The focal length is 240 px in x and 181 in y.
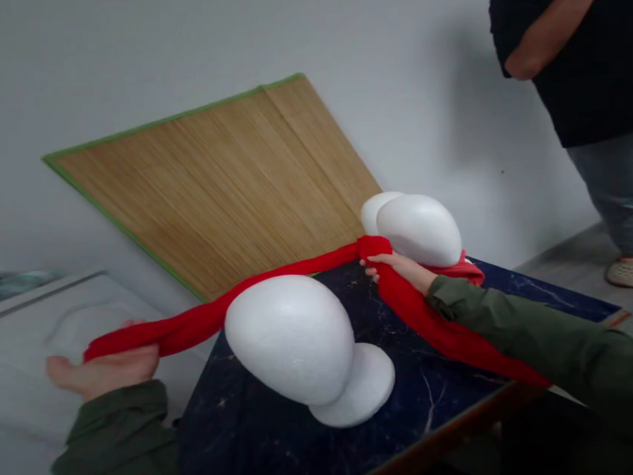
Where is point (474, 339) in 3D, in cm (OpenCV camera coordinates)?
(21.6, 18.7, 28.3)

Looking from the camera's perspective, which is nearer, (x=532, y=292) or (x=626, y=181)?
(x=532, y=292)

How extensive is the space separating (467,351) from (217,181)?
915 mm

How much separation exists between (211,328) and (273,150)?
75.1 centimetres

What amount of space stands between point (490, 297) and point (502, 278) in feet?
0.830

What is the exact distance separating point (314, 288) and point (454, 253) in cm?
29.4

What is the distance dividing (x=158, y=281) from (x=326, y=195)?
717 millimetres

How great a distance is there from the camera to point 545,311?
0.218m

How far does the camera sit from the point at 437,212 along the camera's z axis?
1.421 feet

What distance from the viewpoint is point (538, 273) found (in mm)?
1203

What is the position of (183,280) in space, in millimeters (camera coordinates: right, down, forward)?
(-460, 206, 955)

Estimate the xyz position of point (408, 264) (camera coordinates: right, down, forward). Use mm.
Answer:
(137, 53, 327)

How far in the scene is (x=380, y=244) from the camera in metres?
0.387

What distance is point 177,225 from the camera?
35.00 inches

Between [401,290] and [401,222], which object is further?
[401,222]

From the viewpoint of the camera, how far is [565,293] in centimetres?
33.2

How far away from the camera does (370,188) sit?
905 mm

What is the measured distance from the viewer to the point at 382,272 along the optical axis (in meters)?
0.337

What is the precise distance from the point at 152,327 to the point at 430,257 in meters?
0.484

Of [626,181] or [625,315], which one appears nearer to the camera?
[625,315]

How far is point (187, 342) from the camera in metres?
0.393
